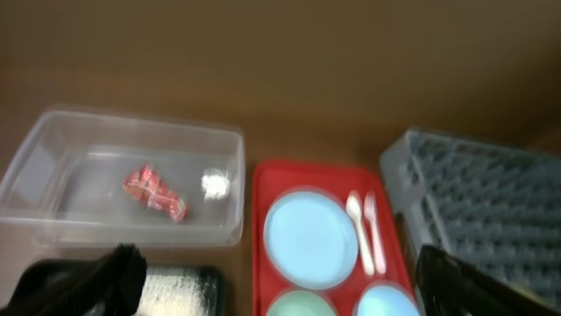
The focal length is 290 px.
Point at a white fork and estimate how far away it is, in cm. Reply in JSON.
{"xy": [371, 215], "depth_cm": 60.3}
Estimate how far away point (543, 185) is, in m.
0.74
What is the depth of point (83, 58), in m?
0.59
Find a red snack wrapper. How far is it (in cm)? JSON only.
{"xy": [145, 185], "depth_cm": 50.8}
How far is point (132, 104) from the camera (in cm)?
61.5
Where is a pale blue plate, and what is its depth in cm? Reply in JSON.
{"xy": [308, 233], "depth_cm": 54.8}
